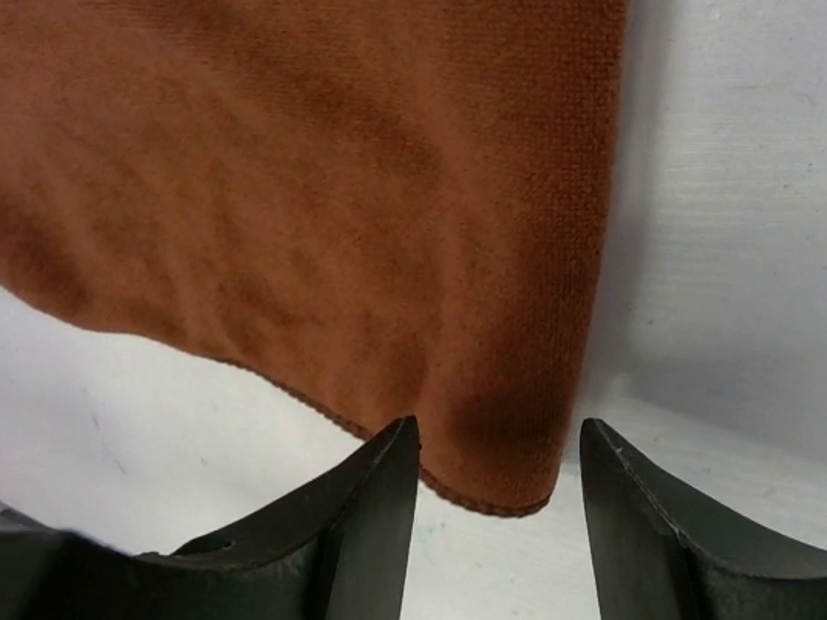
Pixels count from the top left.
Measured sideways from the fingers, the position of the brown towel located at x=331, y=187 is 1.7 inches to the left.
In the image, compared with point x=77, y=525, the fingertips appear higher.
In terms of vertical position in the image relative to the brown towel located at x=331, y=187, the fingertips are further down.
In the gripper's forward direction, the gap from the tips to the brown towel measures 2.2 inches.
